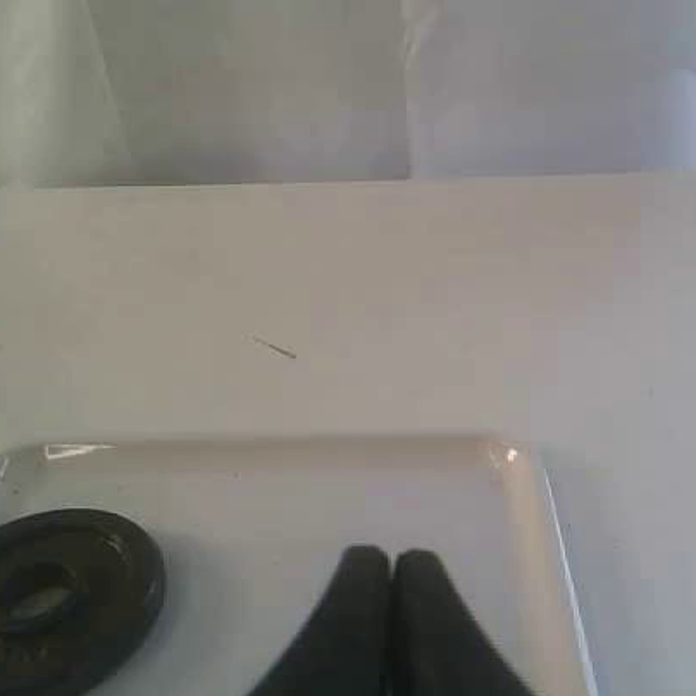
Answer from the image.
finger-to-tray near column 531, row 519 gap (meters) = 0.242
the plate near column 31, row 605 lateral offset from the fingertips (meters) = left: 0.134
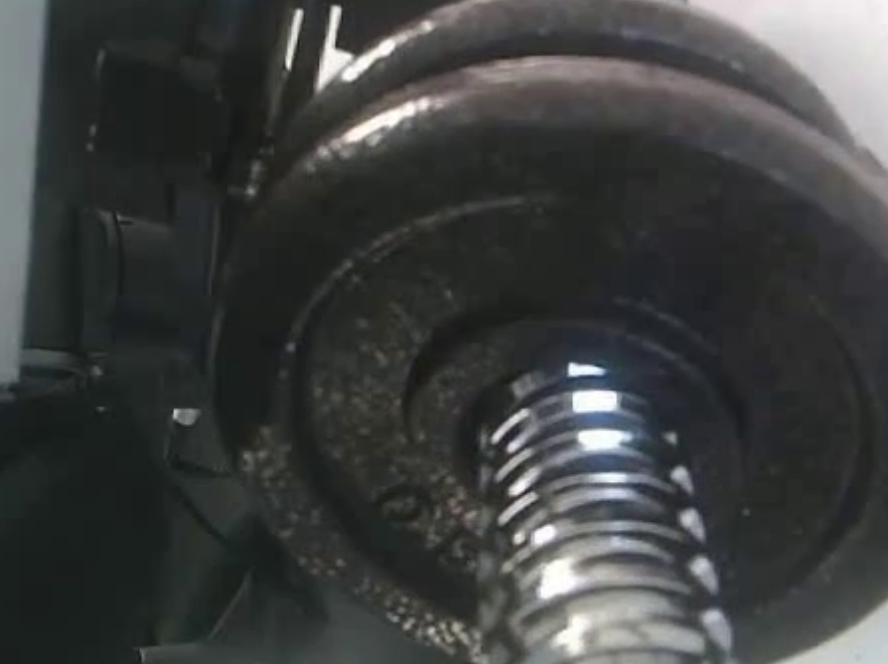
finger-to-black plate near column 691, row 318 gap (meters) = 0.042
